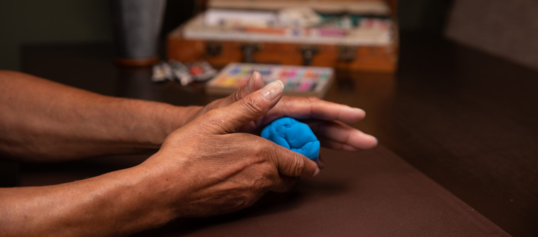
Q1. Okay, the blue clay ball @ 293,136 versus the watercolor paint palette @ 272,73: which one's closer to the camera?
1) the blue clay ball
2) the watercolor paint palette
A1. 1

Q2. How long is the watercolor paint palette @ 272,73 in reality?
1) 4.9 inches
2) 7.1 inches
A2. 2

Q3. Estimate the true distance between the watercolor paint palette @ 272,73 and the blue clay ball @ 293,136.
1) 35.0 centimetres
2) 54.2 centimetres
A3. 1

